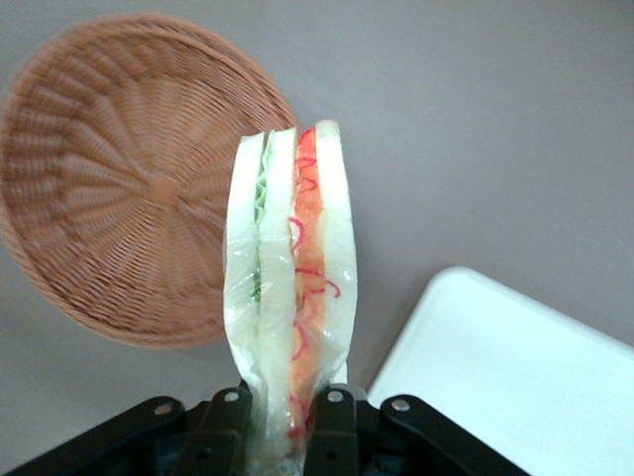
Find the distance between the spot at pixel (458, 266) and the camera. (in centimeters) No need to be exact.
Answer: 40 centimeters
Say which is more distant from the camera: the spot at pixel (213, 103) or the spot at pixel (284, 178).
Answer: the spot at pixel (213, 103)
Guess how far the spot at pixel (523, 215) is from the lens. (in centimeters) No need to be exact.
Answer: 39 centimeters
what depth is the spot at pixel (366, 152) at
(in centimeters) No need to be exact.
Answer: 38 centimeters
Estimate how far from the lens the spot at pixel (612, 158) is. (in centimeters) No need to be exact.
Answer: 38 centimeters
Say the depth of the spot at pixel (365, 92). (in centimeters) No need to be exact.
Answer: 37 centimeters
